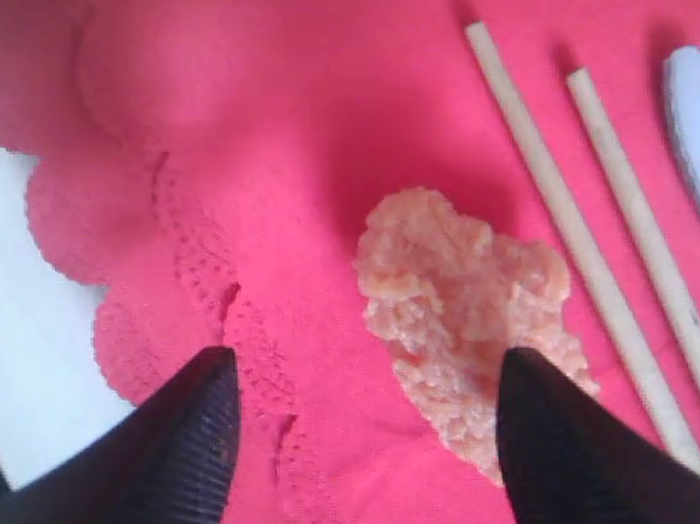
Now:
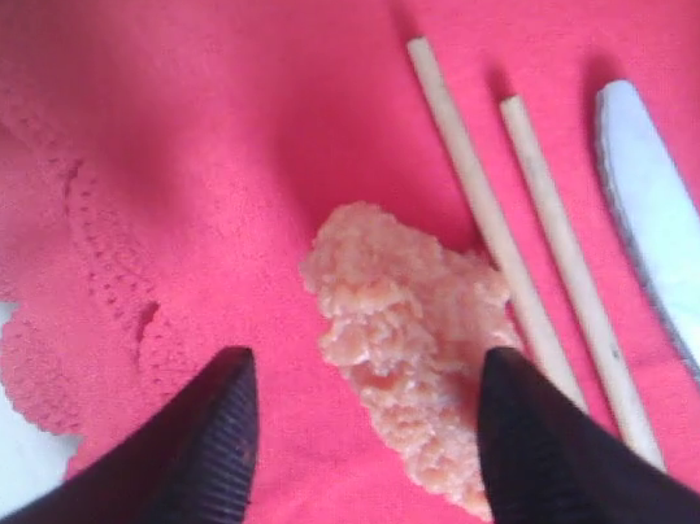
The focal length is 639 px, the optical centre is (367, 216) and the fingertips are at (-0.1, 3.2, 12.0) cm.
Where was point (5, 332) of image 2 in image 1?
[99, 314]
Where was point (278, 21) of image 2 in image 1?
[338, 15]
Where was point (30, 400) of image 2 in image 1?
[122, 377]
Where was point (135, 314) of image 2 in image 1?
[218, 295]
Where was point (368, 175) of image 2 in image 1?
[424, 160]
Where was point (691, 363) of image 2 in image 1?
out of view
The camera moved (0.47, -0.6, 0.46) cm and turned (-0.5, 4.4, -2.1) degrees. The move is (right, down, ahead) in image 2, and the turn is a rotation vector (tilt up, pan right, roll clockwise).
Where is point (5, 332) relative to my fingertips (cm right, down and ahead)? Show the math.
Same point in image 1: (99, 314)
Lens distortion: small
With the camera's turn undone = (99, 314) rotated by (0.5, -4.4, 2.1) degrees = (36, 301)
Parallax in x = 36 − 5 = 31 px
Pixels from centre = 36 − 367 = -331 px
Depth = (focal length × move right − pixels from centre × move ahead) / parallax = (639 × 0.47 − (-331) × 0.46) / 31 = (300.33 − (-152.26)) / 31 = 452.59 / 31 = 14.6 cm
Right of the camera = (x − centre x) × depth / focal length = (5 − 367) × 14.6 / 639 = -8.3 cm
Down from the camera = (y − centre y) × depth / focal length = (332 − 216) × 14.6 / 639 = 2.7 cm
From the fingertips = (right, down, depth) − fingertips = (-8.3, 2.7, 14.6) − (-0.1, 3.2, 12.0) = (-8.2, -0.5, 2.6) cm
If I closed now, would that point be between the fingertips? no
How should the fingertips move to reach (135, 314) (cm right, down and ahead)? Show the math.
Same point in image 1: (218, 295)
Lens distortion: small
With the camera's turn undone = (218, 295) rotated by (0.5, -4.4, 2.1) degrees = (163, 284)
Parallax in y = 284 − 314 = -30 px
Pixels from centre = 284 − 216 = 68 px
Depth = (focal length × move down − pixels from centre × move ahead) / parallax = (639 × (-0.6) − 68 × 0.46) / (-30) = (-383.4 − 31.28) / (-30) = -414.68 / (-30) = 13.8 cm
Right of the camera = (x − centre x) × depth / focal length = (135 − 367) × 13.8 / 639 = -5.0 cm
Down from the camera = (y − centre y) × depth / focal length = (314 − 216) × 13.8 / 639 = 2.1 cm
From the fingertips = (right, down, depth) − fingertips = (-5.0, 2.1, 13.8) − (-0.1, 3.2, 12.0) = (-4.9, -1.1, 1.8) cm
If I closed now, would that point be between the fingertips? no
